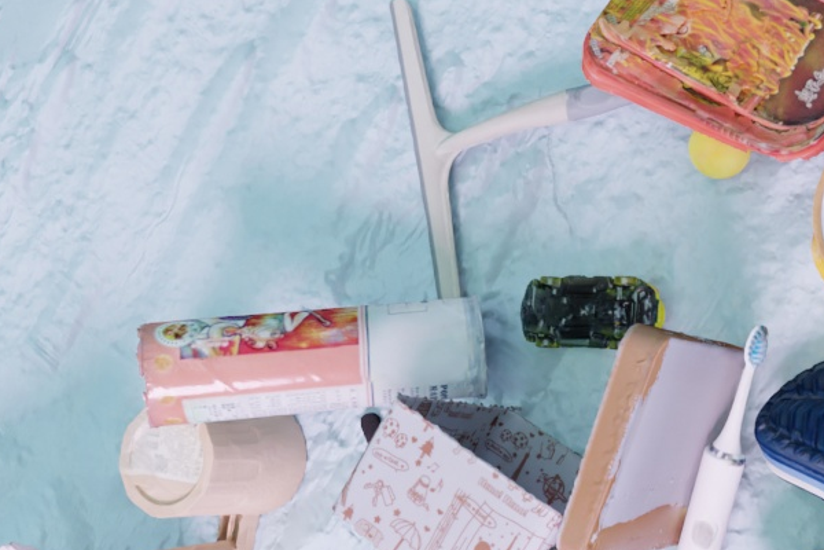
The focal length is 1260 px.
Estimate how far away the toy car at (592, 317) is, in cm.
82.7
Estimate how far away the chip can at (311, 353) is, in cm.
82.0
